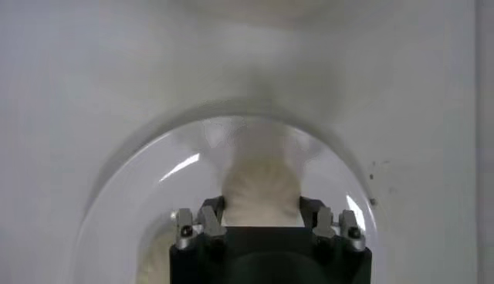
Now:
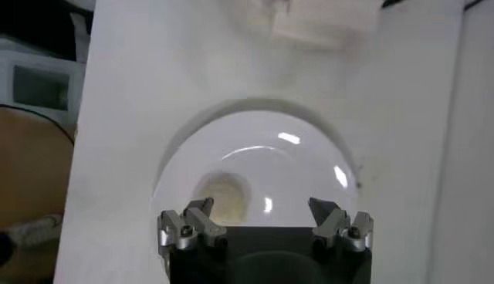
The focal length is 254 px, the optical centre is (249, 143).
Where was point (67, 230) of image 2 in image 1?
out of view
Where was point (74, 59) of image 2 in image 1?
hidden
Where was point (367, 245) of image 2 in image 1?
on the gripper
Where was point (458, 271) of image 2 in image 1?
out of view
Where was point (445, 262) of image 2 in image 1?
out of view
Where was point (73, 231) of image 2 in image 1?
out of view
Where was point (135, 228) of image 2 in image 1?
out of view
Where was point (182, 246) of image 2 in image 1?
on the gripper
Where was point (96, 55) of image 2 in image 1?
out of view
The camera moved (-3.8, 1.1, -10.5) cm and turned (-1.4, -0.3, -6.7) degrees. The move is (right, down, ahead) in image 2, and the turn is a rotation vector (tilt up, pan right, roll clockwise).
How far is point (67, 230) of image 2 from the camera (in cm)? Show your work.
In image 1: out of view, so can't triangulate
Depth by eye: about 36.0 cm
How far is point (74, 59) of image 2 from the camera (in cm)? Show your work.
In image 1: hidden, so can't triangulate
Depth by eye: about 81.4 cm
